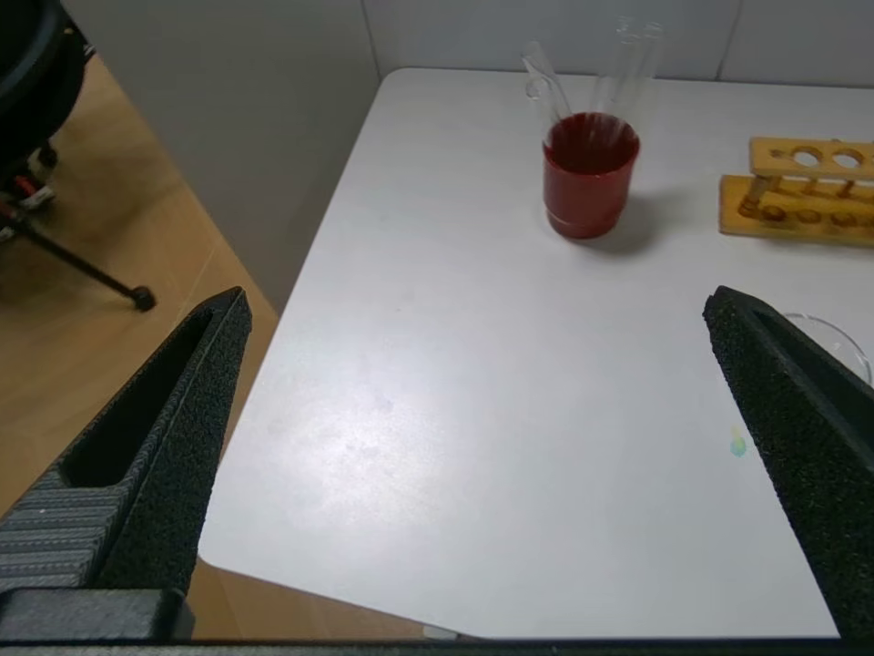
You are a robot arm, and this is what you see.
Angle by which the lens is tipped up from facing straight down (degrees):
32°
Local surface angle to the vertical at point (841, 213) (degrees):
85°
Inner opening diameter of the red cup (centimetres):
7.3 cm
